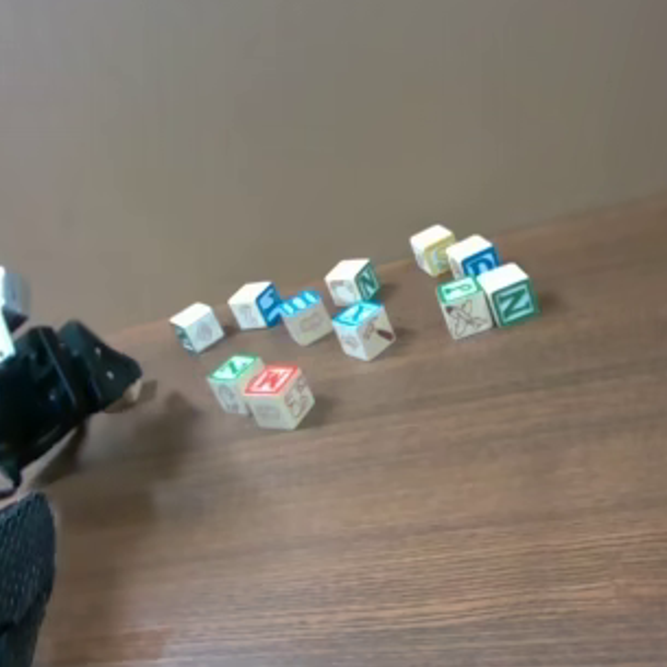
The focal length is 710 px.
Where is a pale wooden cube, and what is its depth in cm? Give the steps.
Location: (278, 394)
Edge pixels: (264, 370), (293, 426)
Size in pixels = √((293 − 264)² + (426 − 370)²) = 63 px
Real size ≈ 4.2 cm
Distance = focal length × real size ÷ size in pixels = 710 × 4.2 ÷ 63 = 47.3 cm
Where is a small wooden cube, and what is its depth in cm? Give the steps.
Location: (462, 302)
Edge pixels: (456, 281), (473, 332)
Size in pixels = √((473 − 456)² + (332 − 281)²) = 54 px
Real size ≈ 3.8 cm
Distance = focal length × real size ÷ size in pixels = 710 × 3.8 ÷ 54 = 50.0 cm
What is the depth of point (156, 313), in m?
0.721
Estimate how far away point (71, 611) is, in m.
0.379
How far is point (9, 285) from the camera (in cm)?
49.9
